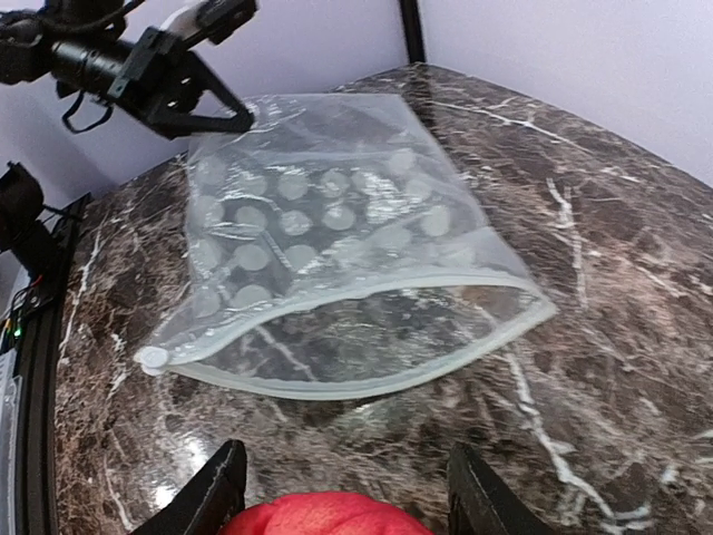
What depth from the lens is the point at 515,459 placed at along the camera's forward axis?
18.2 cm

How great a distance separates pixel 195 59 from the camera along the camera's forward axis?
25.0cm

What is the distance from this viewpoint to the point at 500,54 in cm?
53.9

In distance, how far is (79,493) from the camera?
0.204 metres

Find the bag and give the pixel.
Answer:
(323, 223)

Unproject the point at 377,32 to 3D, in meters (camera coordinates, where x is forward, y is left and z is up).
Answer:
(0.679, -0.063, 0.482)

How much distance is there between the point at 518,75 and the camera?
0.531m

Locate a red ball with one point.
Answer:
(323,519)

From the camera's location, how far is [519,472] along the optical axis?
176 millimetres

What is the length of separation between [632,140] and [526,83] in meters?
0.204

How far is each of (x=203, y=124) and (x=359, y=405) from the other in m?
0.231

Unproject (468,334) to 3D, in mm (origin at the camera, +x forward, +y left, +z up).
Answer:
(248, -83, -45)

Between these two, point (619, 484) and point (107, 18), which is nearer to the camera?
point (619, 484)

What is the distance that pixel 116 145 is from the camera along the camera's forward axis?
56.8 cm

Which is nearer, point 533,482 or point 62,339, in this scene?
point 533,482

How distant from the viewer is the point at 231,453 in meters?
0.084

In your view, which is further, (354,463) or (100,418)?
(100,418)

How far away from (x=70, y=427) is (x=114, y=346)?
0.088 m

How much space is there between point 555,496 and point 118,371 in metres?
0.336
